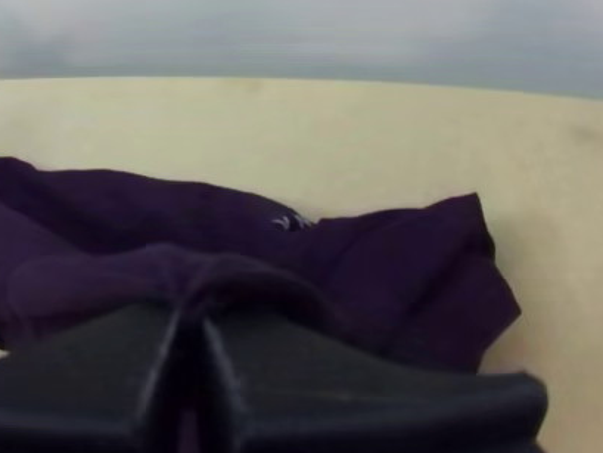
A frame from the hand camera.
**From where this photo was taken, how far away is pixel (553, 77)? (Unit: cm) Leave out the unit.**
48.2

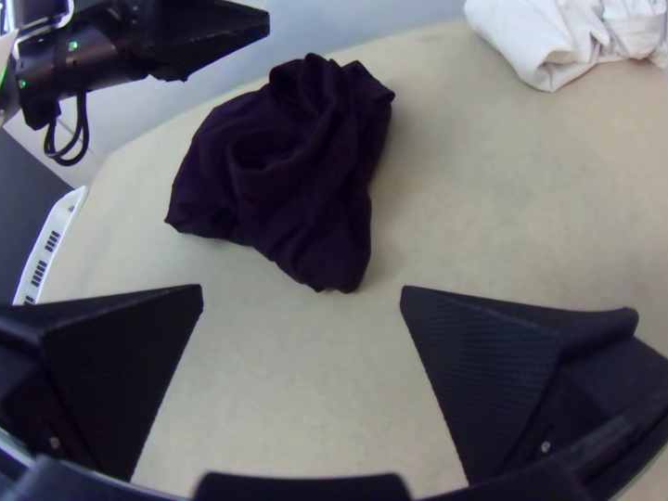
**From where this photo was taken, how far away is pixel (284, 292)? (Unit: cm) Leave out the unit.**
27.4

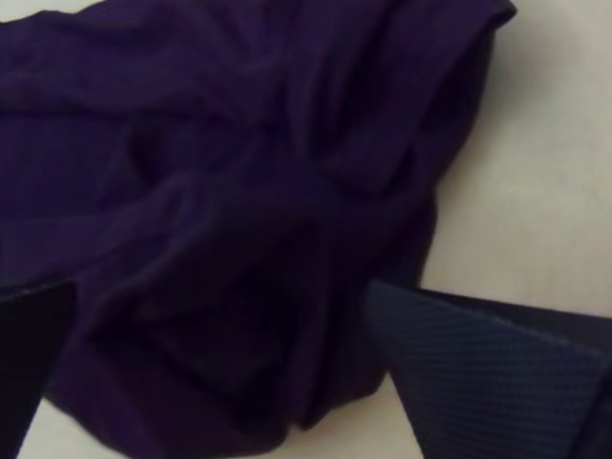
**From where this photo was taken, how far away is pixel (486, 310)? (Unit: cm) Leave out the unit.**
7.2

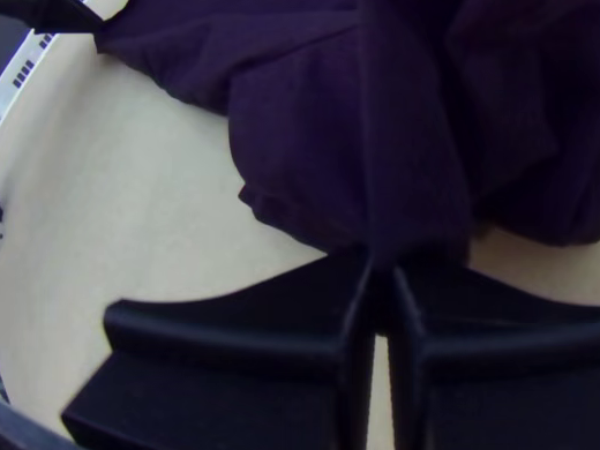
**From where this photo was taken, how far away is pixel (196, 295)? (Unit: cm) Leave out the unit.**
21.2

